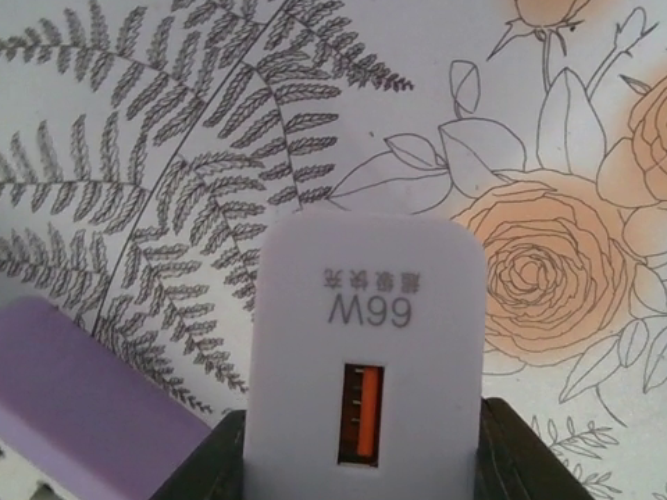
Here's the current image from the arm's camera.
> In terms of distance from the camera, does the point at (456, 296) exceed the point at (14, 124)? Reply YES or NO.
NO
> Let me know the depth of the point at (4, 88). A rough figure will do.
13 centimeters
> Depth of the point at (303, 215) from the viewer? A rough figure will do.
8 centimeters
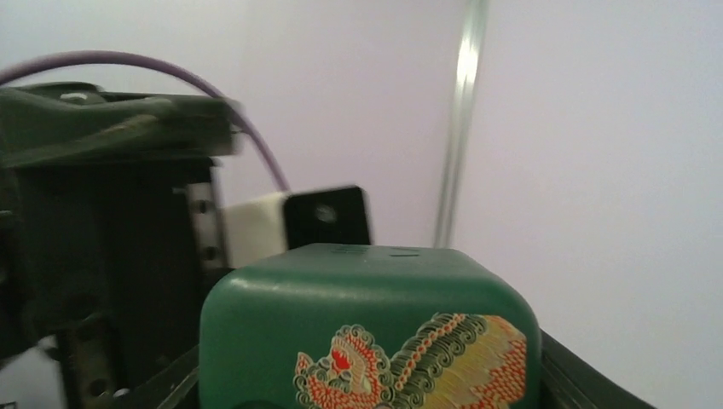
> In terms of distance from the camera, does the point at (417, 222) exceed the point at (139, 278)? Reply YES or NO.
YES
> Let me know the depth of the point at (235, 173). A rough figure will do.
59 centimeters
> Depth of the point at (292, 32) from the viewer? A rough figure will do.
58 centimeters
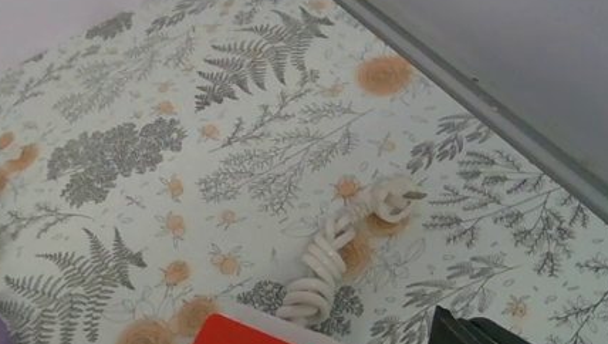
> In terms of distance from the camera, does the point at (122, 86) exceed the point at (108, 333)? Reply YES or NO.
YES
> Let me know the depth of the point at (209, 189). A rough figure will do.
48 centimeters
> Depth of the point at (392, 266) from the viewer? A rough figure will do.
42 centimeters
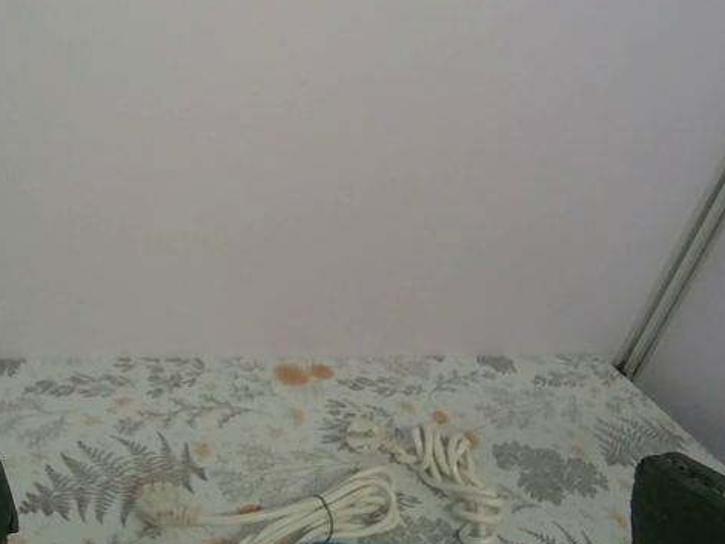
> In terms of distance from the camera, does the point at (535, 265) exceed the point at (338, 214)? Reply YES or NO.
YES
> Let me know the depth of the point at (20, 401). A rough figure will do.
59 centimeters
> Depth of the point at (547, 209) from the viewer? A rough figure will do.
82 centimeters
